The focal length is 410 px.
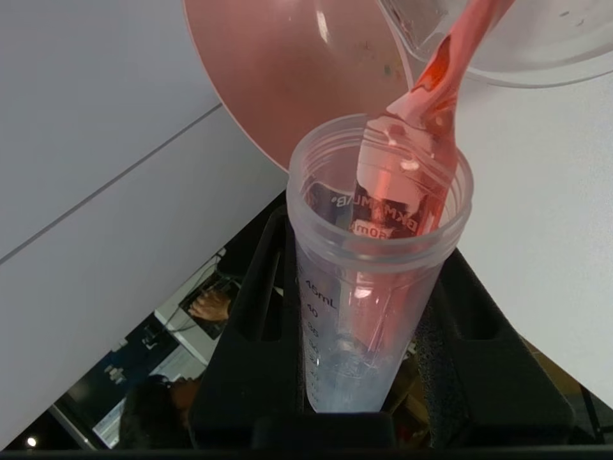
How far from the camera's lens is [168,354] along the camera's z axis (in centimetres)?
242.4

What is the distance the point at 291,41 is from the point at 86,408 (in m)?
2.766

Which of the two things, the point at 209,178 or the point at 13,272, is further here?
the point at 209,178

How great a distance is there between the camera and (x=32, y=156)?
289mm

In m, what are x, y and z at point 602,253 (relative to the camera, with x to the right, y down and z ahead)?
(0.181, 0.014, 0.244)

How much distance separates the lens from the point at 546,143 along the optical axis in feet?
0.736

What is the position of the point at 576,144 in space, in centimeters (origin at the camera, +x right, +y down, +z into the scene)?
(14.4, -4.5, 21.3)

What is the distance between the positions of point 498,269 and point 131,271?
1.344 feet

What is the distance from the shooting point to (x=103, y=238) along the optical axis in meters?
0.416

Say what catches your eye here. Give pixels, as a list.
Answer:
- tube (361, 307)
- beaker (560, 52)

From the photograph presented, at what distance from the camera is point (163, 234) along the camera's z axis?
515 millimetres

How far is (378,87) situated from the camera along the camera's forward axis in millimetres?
250

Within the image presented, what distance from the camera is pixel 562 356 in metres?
0.335

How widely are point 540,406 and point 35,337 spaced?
1.635 ft

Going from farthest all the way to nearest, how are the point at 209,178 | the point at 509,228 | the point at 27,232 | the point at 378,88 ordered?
1. the point at 209,178
2. the point at 27,232
3. the point at 509,228
4. the point at 378,88

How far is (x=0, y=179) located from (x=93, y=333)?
315 mm

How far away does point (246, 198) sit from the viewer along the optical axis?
0.661m

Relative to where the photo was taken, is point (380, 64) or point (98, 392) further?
point (98, 392)
